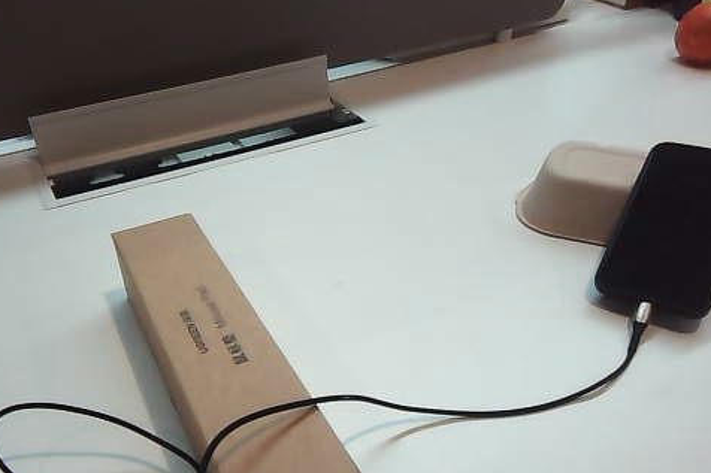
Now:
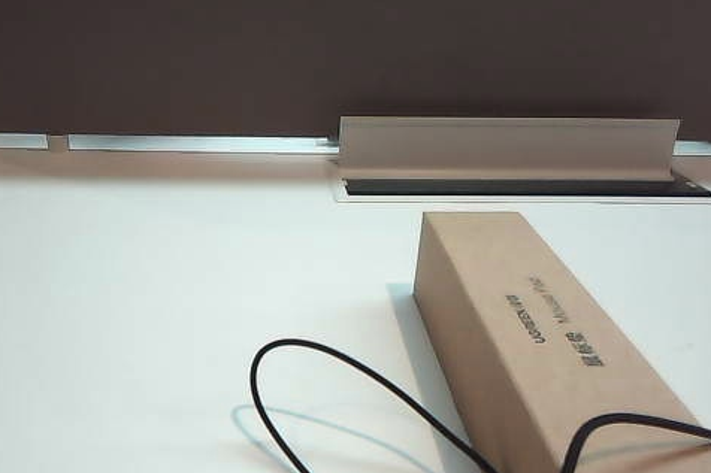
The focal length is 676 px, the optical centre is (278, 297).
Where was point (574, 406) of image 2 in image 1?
[226, 406]
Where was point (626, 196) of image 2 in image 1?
[295, 138]
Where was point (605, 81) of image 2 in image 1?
[257, 34]
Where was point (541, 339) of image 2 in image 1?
[205, 349]
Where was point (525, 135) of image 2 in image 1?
[203, 97]
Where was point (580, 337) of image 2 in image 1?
[232, 339]
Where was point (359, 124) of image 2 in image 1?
[49, 121]
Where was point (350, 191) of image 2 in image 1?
[57, 193]
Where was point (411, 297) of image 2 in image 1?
[127, 301]
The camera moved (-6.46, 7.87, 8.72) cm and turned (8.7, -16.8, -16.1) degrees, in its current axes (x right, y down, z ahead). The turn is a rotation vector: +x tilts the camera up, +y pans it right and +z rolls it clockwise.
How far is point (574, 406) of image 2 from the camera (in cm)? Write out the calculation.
Same point in image 1: (226, 406)
Lens distortion: small
Without the rotation = (226, 406) rotated by (-8.7, 16.8, 16.1) degrees = (381, 525)
Disparity in x = 381 - 574 = -193 px
Pixels from centre = 381 - 278 = 103 px
Depth = (focal length * move right - pixels from centre * move ahead) / disparity = (676 * (-6.46) - 103 * 8.72) / (-193) = (-4366.96 - 898.16) / (-193) = -5265.12 / (-193) = 27.3 cm
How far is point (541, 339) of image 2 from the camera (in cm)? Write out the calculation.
Same point in image 1: (205, 349)
Lens distortion: small
Without the rotation = (205, 349) rotated by (-8.7, 16.8, 16.1) degrees = (376, 460)
Disparity in x = 376 - 541 = -165 px
Pixels from centre = 376 - 278 = 98 px
Depth = (focal length * move right - pixels from centre * move ahead) / disparity = (676 * (-6.46) - 98 * 8.72) / (-165) = (-4366.96 - 854.56) / (-165) = -5221.52 / (-165) = 31.6 cm
